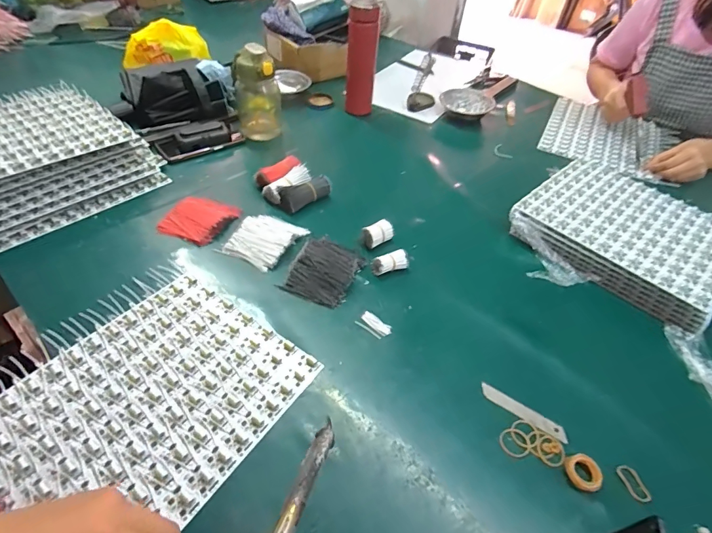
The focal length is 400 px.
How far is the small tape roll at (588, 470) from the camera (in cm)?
40.8
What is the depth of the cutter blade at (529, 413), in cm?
45.8
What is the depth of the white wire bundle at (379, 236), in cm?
63.9
